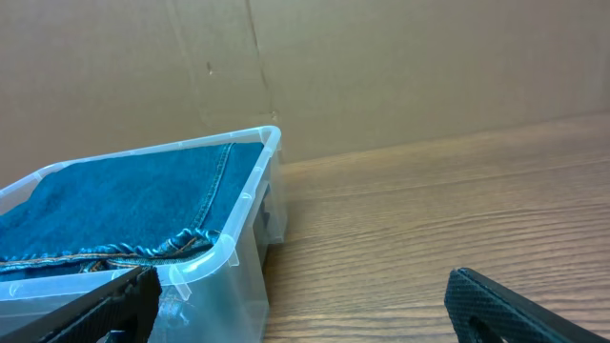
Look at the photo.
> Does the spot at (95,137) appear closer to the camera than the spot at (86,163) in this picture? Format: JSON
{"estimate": false}
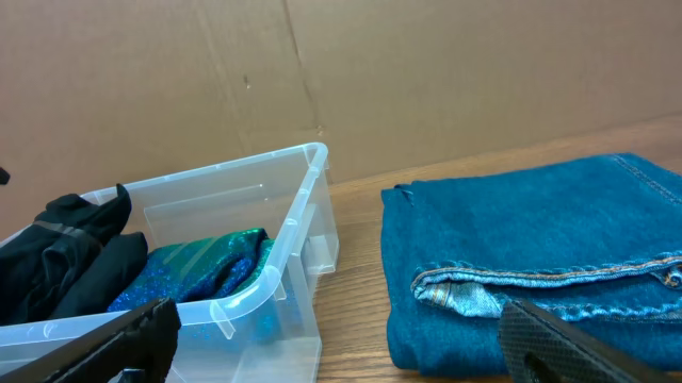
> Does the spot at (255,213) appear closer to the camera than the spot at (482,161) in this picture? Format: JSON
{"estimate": true}
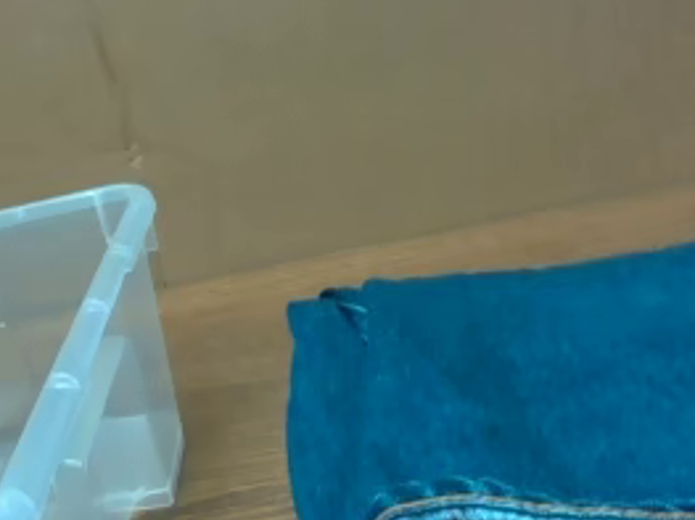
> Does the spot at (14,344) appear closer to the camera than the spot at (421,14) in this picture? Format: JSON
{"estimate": true}
